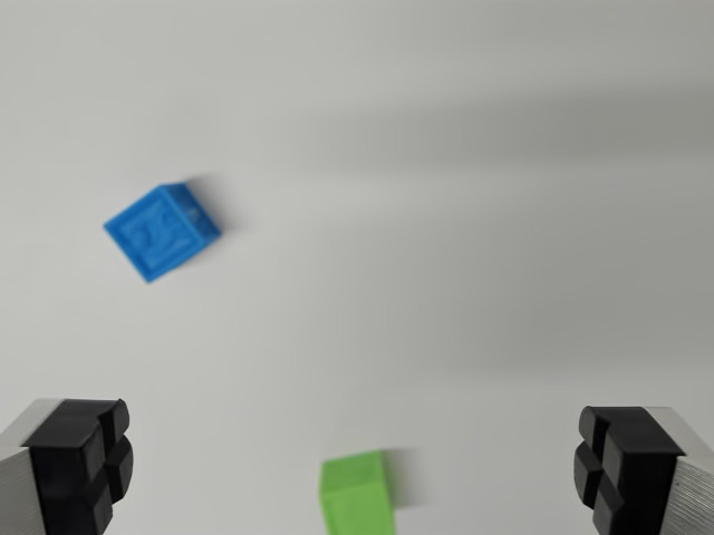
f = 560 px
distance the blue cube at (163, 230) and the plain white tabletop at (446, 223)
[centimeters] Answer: ~22.1 cm
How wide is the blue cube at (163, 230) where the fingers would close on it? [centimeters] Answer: ~7.0 cm
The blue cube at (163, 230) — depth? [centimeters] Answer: ~41.9 cm
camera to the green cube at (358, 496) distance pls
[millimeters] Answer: ~451 mm
